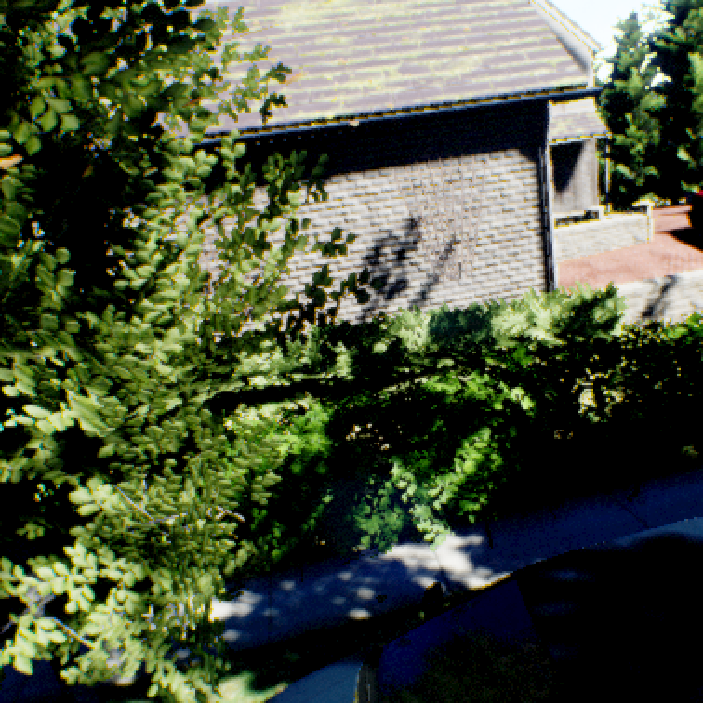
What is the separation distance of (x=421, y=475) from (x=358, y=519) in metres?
0.84

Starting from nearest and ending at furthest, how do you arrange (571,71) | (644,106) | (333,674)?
(333,674) < (571,71) < (644,106)

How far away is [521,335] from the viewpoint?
9438 millimetres

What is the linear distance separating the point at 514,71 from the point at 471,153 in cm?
142

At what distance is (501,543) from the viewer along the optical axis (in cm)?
615

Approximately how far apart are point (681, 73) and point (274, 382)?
30.6 m

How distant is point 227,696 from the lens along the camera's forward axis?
16.1 ft

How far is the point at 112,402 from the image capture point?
2.33 m

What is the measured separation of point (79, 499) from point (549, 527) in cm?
497

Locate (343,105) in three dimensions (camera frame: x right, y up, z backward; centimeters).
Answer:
(-6, 357, -909)

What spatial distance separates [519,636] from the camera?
2.91 m

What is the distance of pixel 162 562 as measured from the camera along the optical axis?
9.05 ft

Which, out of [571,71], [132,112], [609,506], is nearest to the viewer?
[132,112]

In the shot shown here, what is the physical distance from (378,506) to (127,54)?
5053 mm

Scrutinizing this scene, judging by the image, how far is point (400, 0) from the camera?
10.9 metres

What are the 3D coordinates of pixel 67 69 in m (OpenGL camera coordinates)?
(-1.19, 1.19, -2.84)

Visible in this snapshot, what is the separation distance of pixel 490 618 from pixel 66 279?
2.63 metres

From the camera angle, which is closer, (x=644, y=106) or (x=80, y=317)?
(x=80, y=317)

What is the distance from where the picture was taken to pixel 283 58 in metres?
9.94

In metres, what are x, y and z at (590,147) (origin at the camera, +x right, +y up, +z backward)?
(11.06, 9.30, -26.95)

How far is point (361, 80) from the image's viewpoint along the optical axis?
945cm

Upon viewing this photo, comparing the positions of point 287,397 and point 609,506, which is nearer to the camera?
point 609,506
